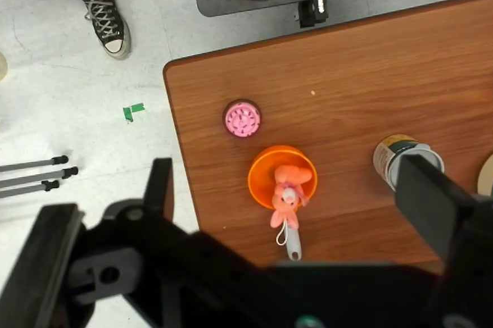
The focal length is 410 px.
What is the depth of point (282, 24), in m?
1.255
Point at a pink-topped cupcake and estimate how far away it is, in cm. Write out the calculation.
Position in the image: (243, 118)
Opposite edges: (238, 100), (246, 137)
Apparent size = sqrt((246 - 238)**2 + (137 - 100)**2) = 38 px
Actual size ~ 4.7 cm
Distance from the camera = focal length * actual size / apparent size = 410 * 4.7 / 38 = 50.7 cm
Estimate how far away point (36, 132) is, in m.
1.391
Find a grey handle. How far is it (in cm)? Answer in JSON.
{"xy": [293, 245], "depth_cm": 55.9}
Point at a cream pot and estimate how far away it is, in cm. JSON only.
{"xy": [491, 172], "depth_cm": 52.0}
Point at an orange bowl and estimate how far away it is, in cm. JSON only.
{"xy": [262, 178], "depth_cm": 56.9}
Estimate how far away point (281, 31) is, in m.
1.258
